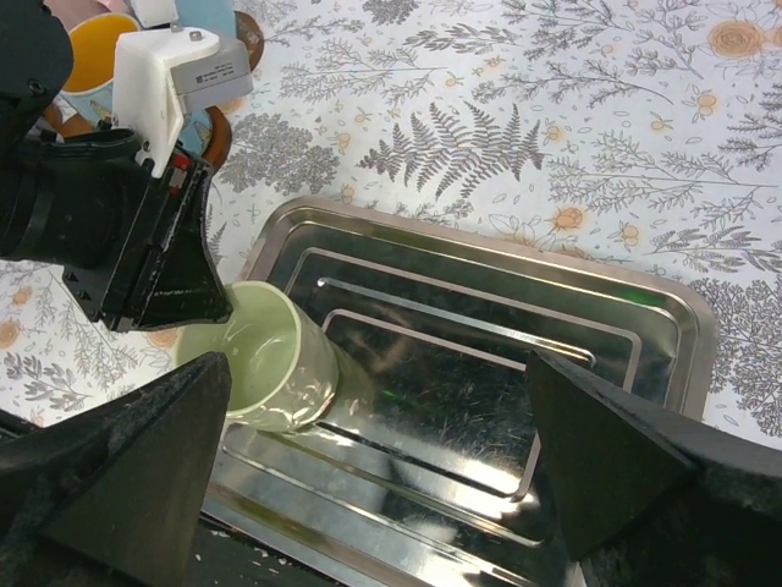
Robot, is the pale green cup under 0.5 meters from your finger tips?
Yes

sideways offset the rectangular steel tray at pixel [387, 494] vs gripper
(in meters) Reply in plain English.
0.006 meters to the right or so.

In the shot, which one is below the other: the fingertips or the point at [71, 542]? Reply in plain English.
The point at [71, 542] appears below the fingertips in the shot.

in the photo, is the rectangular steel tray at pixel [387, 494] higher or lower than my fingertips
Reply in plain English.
The rectangular steel tray at pixel [387, 494] is lower in the photo.

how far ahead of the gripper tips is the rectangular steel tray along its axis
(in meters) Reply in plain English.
Roughly 0.046 meters.

